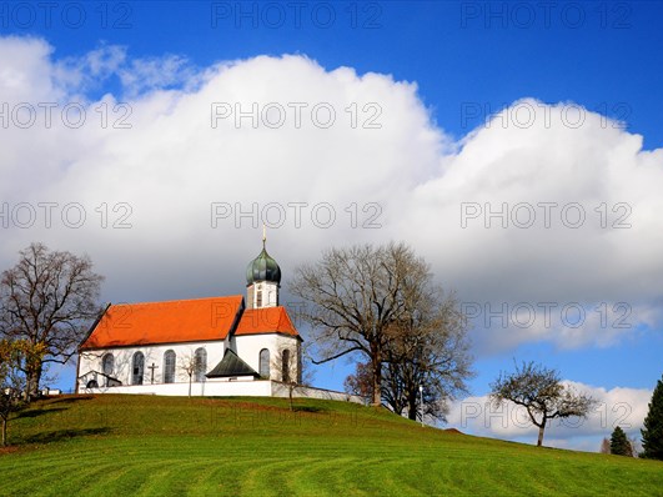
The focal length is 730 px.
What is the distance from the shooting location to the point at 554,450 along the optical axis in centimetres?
4477

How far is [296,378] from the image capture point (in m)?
63.9

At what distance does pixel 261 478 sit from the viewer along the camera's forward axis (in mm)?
22473

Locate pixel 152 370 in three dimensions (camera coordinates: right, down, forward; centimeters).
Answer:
(-1723, 1176, 7004)

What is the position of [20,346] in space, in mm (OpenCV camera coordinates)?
(-17355, 5481, 40544)

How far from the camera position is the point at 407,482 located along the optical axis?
22695 mm

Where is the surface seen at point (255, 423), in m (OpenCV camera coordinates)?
(-4.55, 10.49, 43.35)

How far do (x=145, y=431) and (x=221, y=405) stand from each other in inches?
496

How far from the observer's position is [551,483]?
24.5 meters

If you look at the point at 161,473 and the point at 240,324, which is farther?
the point at 240,324

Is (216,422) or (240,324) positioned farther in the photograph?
(240,324)

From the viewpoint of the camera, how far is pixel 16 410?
153ft

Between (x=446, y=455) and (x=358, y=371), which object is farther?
(x=358, y=371)

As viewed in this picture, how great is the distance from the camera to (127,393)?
60573 mm

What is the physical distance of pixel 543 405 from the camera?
55299 mm

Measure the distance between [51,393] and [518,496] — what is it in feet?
157

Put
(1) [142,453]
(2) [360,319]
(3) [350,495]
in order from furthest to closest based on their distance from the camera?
(2) [360,319], (1) [142,453], (3) [350,495]

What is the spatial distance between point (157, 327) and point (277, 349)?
13.3 m

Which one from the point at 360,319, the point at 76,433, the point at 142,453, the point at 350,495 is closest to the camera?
the point at 350,495

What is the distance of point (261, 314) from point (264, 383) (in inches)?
509

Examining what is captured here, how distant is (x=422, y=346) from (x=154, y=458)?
3628cm

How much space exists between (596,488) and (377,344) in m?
37.1

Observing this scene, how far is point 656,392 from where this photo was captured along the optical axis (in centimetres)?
6077
